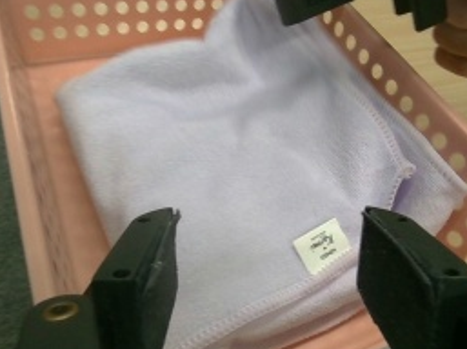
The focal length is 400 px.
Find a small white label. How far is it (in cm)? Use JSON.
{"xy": [322, 242], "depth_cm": 20.7}
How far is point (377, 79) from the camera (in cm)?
24.7
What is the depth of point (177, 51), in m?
0.25
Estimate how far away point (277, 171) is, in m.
0.23
